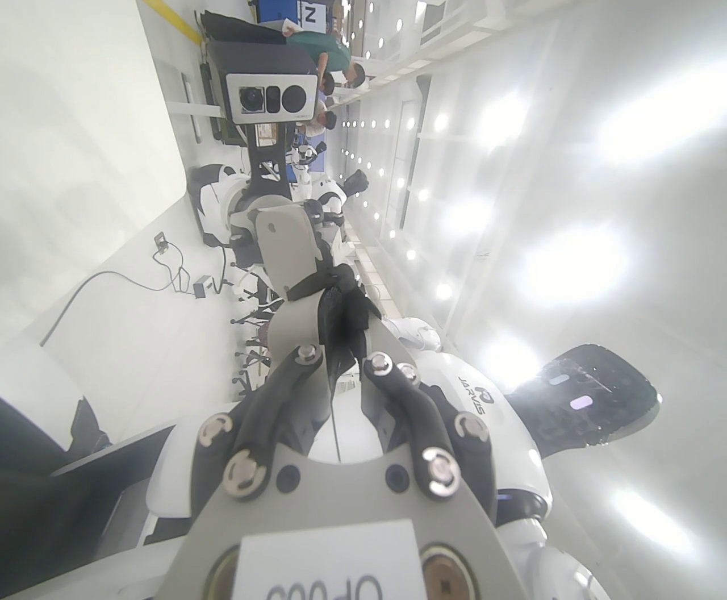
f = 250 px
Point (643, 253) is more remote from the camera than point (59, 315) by 5.7 feet.
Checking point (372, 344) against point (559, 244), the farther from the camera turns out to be point (559, 244).
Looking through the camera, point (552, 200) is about 11.5 feet away.
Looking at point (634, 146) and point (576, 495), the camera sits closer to point (634, 146).
